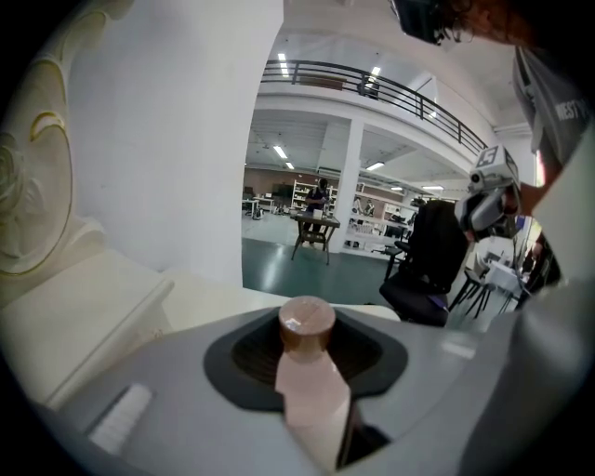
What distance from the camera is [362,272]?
190.8 centimetres

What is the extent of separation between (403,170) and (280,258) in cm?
436.0

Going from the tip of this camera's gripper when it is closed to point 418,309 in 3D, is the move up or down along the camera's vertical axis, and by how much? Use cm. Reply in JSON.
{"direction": "down", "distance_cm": 38.1}

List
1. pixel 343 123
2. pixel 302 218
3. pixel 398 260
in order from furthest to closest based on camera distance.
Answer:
pixel 398 260, pixel 343 123, pixel 302 218

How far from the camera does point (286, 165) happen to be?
408.2 centimetres

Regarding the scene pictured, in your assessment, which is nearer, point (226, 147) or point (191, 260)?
point (191, 260)

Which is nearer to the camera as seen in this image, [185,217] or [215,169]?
[185,217]

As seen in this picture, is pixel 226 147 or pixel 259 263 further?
pixel 259 263

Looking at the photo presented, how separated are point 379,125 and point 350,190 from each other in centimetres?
126.5

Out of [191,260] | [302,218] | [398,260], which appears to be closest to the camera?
[191,260]

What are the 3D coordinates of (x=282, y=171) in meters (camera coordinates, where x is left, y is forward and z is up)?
(0.557, 4.272, 2.185)

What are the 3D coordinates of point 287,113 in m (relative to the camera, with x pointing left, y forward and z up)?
(0.198, 1.923, 2.137)

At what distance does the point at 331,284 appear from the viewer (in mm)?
1586

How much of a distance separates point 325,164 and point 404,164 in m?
2.241

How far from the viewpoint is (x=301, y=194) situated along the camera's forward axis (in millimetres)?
4132

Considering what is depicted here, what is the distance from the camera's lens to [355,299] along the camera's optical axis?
1.356 metres

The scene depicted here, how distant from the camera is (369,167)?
3.692 metres

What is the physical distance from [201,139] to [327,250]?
1.966 meters

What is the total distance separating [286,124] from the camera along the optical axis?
2598 millimetres

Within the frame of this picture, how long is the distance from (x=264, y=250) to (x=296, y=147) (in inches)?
133.00

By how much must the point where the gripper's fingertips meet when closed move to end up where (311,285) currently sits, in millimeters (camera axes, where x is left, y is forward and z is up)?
(-133, 1409, -477)

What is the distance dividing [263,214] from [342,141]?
319.1 cm

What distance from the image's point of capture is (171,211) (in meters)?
0.240

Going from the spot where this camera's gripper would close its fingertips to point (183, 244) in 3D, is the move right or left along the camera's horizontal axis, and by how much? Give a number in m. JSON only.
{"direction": "left", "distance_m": 0.299}

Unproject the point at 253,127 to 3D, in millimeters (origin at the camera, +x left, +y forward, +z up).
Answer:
(1129, 2824, 2730)

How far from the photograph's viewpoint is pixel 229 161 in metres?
0.433

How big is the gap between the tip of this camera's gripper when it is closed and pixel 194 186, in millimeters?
386
